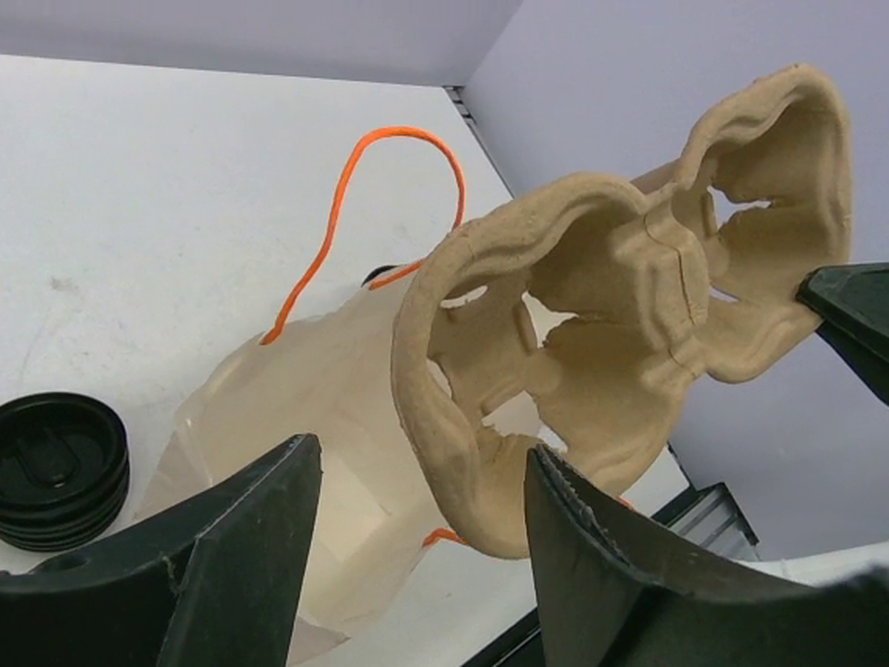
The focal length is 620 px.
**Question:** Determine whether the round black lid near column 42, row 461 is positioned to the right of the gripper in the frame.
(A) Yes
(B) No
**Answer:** B

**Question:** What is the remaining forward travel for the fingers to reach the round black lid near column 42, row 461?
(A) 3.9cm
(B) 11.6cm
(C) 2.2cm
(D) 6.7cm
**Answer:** B

